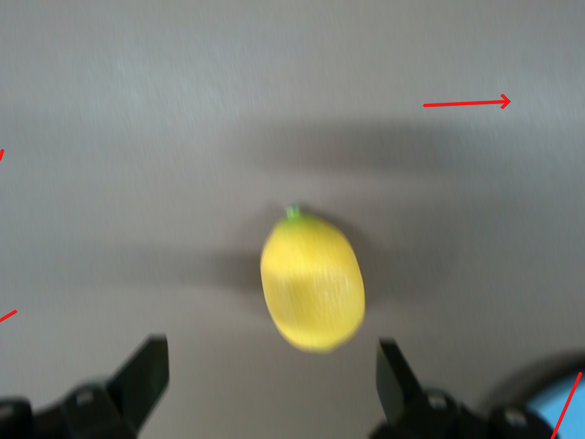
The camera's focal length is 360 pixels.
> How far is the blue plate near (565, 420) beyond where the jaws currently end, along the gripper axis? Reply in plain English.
11.5 cm forward.
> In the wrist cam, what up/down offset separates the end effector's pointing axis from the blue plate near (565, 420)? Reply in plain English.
Move 10.9 cm down.
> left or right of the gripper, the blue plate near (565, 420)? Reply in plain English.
right
